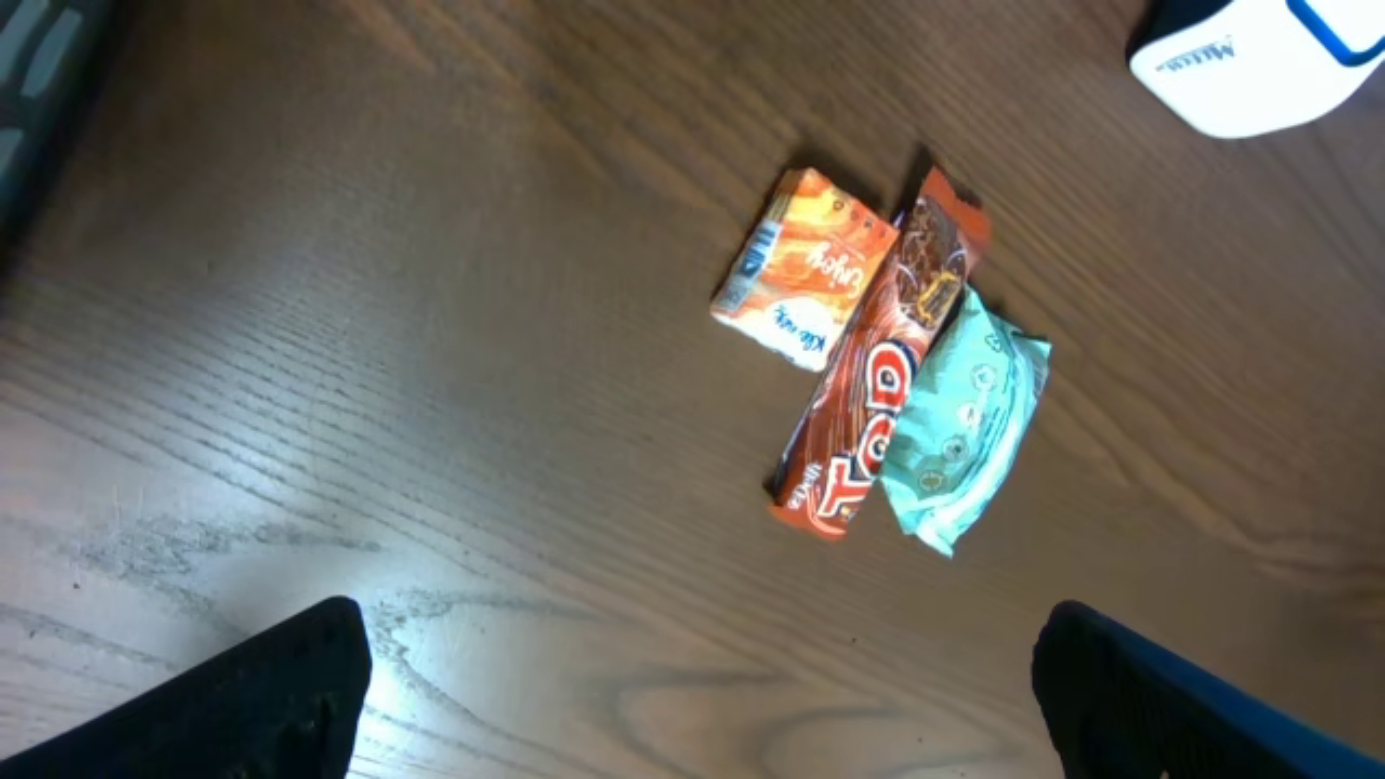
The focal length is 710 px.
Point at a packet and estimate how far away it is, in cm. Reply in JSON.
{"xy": [834, 455], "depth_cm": 33.3}
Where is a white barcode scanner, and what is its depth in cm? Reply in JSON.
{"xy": [1251, 63], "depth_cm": 31.3}
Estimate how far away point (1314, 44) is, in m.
0.30
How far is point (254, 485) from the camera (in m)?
0.28
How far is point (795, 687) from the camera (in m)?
0.39
